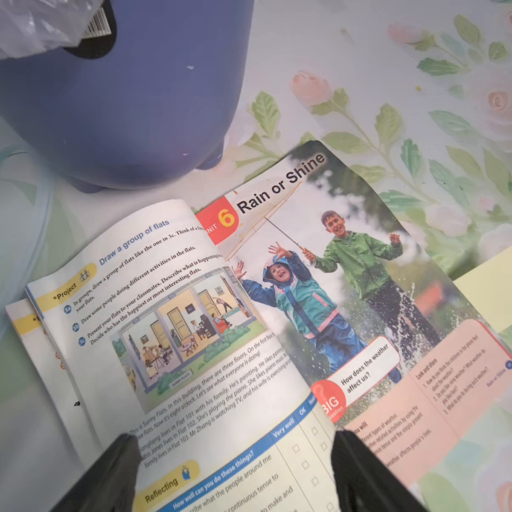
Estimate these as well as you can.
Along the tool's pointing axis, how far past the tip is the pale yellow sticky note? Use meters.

0.160

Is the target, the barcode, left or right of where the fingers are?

left

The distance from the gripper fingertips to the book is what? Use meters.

0.129

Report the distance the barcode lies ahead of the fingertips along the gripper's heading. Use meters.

0.095

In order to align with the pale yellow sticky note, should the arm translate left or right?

right

